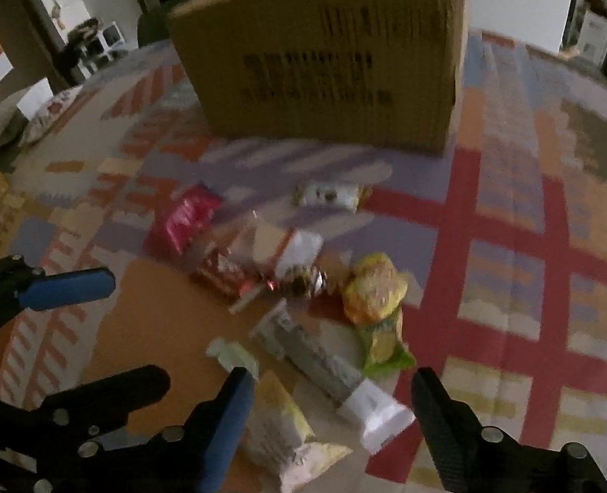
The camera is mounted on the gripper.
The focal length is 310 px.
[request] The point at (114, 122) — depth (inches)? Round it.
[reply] Maybe 18in.
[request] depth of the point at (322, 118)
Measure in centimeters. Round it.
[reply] It's roughly 26cm from the lens.
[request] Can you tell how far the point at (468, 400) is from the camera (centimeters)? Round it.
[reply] 15cm from the camera.
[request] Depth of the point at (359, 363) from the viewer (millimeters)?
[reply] About 175mm from the camera.
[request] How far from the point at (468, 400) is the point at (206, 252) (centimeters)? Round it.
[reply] My estimate is 21cm.
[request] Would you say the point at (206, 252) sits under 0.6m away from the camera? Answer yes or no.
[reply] Yes.
